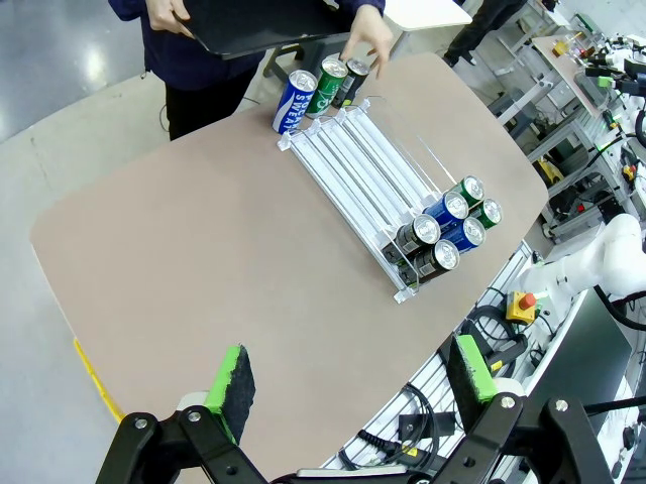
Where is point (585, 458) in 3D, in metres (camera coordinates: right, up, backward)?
(0.071, -0.057, -0.068)

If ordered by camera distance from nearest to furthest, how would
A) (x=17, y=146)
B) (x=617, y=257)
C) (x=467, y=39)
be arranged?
(x=617, y=257), (x=17, y=146), (x=467, y=39)

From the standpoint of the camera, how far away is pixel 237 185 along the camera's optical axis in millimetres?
626

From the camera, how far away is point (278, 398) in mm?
526

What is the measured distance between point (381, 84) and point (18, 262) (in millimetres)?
1527

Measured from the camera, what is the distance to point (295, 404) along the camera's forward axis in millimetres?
532

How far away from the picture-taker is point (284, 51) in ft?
6.112

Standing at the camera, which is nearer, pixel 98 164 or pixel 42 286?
pixel 42 286

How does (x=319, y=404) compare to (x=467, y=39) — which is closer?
(x=319, y=404)

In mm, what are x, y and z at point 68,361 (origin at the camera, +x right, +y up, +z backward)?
(-980, -442, -1122)

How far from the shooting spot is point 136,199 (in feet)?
1.817

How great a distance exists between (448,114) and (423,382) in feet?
2.283

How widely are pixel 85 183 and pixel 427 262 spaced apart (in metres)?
1.500

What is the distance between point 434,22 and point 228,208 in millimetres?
1097

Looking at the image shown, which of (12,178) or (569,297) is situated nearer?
(569,297)

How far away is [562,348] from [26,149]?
232.2cm

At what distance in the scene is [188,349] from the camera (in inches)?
19.98

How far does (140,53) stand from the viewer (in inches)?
67.88

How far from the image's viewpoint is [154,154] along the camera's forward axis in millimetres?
591

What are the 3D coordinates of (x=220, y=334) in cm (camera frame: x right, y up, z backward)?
(-15.5, -13.3, -53.2)

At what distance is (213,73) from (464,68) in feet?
9.195

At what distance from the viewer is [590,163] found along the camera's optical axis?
5.707ft

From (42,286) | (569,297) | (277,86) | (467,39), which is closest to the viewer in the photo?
(569,297)
